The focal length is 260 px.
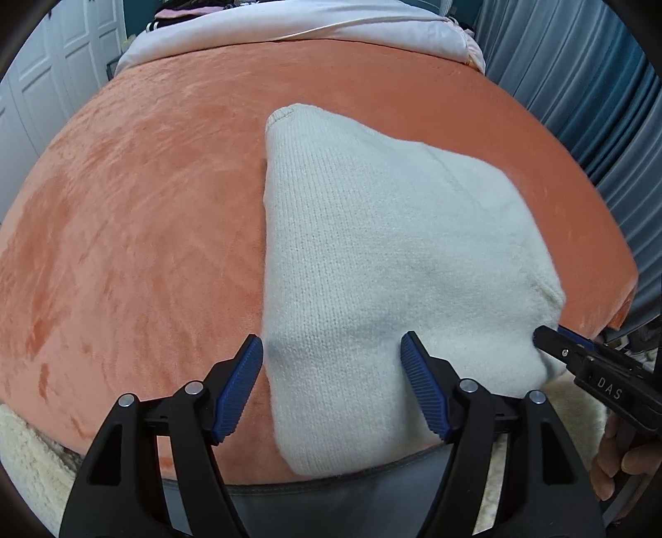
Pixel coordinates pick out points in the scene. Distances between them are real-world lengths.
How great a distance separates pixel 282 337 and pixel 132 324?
0.470ft

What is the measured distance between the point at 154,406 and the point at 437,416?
93 mm

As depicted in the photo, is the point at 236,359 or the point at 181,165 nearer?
the point at 236,359

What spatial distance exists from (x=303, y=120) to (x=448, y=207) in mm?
140

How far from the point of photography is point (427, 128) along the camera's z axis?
35.4 centimetres

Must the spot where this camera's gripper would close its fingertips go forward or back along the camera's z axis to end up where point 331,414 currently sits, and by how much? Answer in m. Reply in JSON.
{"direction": "back", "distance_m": 0.032}

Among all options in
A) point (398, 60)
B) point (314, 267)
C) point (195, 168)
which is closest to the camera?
point (314, 267)

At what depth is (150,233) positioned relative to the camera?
19.5 cm

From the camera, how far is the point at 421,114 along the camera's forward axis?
0.38m

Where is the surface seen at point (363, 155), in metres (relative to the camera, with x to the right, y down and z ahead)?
(0.024, -0.086, 0.174)

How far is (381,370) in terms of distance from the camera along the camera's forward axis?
4.25 inches

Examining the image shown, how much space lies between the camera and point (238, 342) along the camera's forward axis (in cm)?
16.7

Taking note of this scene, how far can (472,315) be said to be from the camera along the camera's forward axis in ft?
0.45

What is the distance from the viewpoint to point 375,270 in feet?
0.42

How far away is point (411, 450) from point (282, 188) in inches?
6.89

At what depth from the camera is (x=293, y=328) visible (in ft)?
0.37

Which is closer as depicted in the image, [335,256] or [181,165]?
[335,256]

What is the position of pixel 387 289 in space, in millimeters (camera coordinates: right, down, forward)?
(28, 9, 126)

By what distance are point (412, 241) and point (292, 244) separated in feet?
0.22

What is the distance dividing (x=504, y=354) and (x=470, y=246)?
0.08 meters

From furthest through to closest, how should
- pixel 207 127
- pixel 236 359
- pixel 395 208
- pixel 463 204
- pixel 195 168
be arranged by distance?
pixel 207 127 → pixel 195 168 → pixel 463 204 → pixel 395 208 → pixel 236 359

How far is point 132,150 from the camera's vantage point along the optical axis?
0.816 ft

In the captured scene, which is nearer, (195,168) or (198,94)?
(195,168)

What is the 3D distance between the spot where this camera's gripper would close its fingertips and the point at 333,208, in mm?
72

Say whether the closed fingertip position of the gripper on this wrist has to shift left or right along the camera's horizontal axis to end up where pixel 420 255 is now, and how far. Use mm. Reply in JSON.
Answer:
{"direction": "right", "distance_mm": 52}

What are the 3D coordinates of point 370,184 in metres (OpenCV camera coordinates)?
(0.026, -0.056, 0.158)

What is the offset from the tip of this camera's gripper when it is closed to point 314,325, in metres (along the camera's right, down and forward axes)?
(-0.007, -0.011, -0.020)
